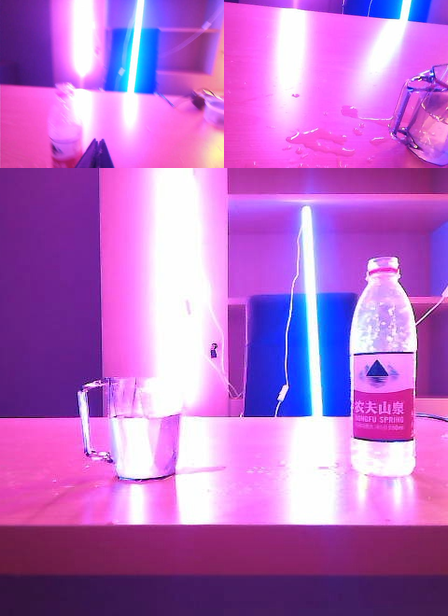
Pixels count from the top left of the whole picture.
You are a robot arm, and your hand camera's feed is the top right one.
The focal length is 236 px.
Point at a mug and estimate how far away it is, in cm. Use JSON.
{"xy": [438, 121], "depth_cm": 25.9}
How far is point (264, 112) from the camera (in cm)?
34.5
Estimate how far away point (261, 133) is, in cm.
30.9
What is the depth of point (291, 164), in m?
0.272
